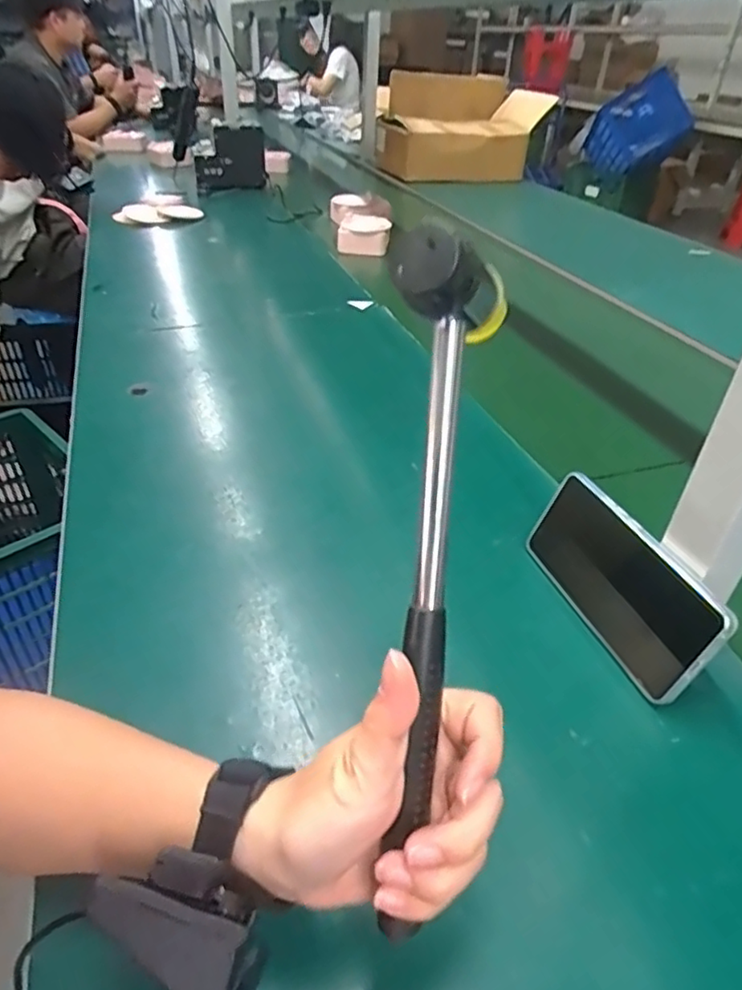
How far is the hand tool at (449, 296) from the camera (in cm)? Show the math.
Edges: (435, 224), (426, 827)
Physical span across the view ≈ 23.7 cm
Span in the image = √((435 - 426)² + (827 - 224)²) = 603 px
Focal length ≈ 610 px
Distance = focal length × physical span / span in the image = 610 × 23.7 / 603 = 24.0 cm
